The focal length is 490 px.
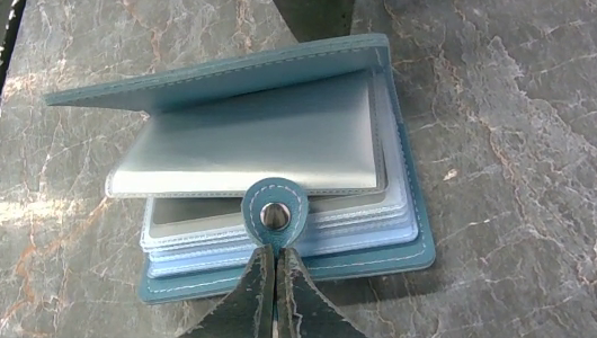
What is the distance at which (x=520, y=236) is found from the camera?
0.168 meters

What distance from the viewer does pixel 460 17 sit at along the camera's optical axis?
196mm

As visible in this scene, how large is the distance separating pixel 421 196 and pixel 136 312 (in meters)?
0.119

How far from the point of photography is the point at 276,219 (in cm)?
13.8

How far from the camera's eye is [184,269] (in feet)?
0.523

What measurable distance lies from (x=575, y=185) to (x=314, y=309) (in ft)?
0.424

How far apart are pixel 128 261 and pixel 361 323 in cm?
18.4

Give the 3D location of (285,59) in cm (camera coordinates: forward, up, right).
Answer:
(13.8, 3.1, -0.4)

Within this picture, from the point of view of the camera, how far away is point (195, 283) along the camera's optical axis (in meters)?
0.161

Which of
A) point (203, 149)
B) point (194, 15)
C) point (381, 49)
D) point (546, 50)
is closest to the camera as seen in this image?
point (381, 49)

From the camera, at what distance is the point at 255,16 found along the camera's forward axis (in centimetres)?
22.0

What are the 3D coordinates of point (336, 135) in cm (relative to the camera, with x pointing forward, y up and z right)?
(15.0, 1.0, 1.1)

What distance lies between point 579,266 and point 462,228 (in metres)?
0.037

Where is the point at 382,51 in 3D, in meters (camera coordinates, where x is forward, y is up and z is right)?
(0.139, 0.033, 0.024)

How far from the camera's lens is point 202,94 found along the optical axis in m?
0.158

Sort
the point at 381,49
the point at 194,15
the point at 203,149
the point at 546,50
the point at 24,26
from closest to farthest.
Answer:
1. the point at 381,49
2. the point at 203,149
3. the point at 546,50
4. the point at 194,15
5. the point at 24,26

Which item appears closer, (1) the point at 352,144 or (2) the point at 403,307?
(1) the point at 352,144

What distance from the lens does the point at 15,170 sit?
22.7 cm

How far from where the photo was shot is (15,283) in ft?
0.683

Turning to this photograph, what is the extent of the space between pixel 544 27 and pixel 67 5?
0.743ft

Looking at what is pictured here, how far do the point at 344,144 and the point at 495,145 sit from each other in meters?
0.065

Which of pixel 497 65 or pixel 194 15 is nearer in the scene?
pixel 497 65

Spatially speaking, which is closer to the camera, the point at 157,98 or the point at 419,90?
the point at 157,98
